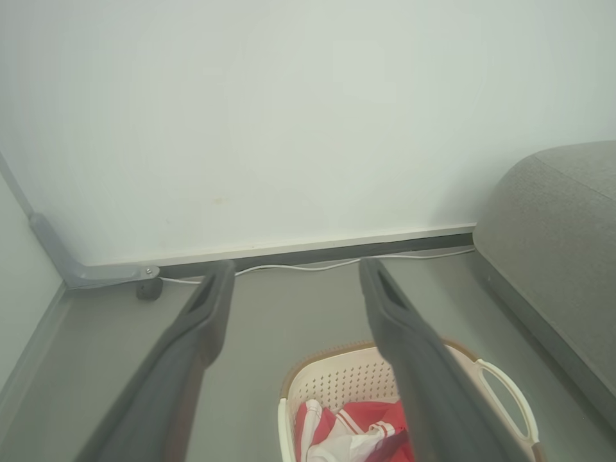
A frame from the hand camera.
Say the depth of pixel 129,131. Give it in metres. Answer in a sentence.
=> Looking through the camera, pixel 129,131 is about 0.583m away.
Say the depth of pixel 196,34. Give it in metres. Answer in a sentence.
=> Looking through the camera, pixel 196,34 is about 0.514m away.
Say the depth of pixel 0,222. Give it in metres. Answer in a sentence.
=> Looking through the camera, pixel 0,222 is about 0.528m away.
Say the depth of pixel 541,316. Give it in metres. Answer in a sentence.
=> Looking through the camera, pixel 541,316 is about 0.542m away.
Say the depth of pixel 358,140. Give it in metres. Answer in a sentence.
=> Looking through the camera, pixel 358,140 is about 0.672m away.
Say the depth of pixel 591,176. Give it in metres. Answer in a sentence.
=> Looking through the camera, pixel 591,176 is about 0.492m away.
